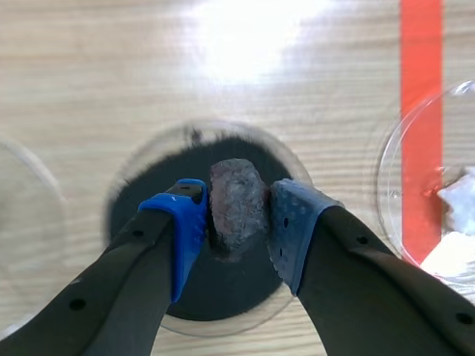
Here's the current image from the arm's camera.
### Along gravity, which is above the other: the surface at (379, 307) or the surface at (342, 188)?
The surface at (379, 307) is higher.

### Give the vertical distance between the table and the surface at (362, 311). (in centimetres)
It's 8.8cm up.

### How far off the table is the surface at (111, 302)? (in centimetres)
It's 9.6cm up.

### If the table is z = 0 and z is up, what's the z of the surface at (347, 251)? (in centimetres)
Its height is 8.2cm.

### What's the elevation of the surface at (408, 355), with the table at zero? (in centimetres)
It's 10.5cm up.

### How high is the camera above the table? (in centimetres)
The camera is at 17.7cm.

